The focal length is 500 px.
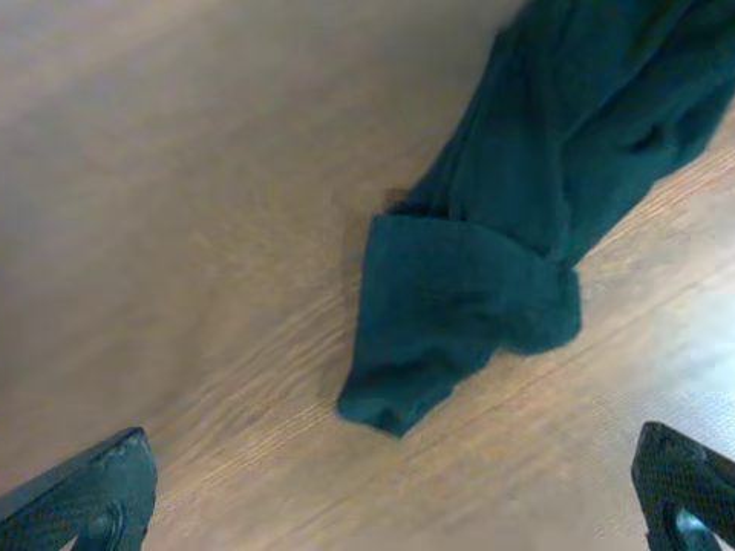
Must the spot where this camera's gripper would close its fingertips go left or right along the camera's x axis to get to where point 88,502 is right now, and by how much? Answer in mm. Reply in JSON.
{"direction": "left", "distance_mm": 48}

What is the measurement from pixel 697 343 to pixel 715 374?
1.8cm

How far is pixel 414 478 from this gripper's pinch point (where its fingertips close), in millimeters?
188

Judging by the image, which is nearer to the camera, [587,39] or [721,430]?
[721,430]

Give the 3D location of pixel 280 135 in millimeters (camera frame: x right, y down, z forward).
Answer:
(-57, -93, 334)

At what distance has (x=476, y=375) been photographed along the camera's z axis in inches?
10.81

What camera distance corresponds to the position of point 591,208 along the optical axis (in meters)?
0.270

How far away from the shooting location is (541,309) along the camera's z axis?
26.3 cm

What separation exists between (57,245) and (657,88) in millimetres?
391

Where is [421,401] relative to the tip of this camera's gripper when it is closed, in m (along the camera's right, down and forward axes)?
(0.024, 0.033, 0.167)

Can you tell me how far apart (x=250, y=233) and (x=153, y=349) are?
0.091 metres

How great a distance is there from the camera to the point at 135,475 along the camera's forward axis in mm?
92

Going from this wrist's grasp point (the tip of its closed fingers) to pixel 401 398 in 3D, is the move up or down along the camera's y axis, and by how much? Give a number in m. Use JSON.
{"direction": "down", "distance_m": 0.031}

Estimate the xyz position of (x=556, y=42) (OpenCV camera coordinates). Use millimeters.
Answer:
(117, -144, 299)

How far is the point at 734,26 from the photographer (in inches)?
11.01

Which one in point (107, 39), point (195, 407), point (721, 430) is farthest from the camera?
point (107, 39)

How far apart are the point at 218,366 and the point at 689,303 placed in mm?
273

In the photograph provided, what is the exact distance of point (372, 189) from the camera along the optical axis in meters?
0.314

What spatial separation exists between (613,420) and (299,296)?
190mm

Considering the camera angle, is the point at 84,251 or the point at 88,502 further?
the point at 84,251

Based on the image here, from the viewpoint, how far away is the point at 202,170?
336 millimetres

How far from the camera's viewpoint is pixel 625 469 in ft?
0.821

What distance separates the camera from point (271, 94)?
1.127 feet

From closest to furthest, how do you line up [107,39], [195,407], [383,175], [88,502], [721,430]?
[88,502] → [721,430] → [195,407] → [383,175] → [107,39]

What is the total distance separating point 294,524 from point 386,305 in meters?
0.128

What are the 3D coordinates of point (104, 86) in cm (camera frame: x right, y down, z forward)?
(-18.8, -13.6, 36.7)

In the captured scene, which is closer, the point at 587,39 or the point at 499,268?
the point at 499,268
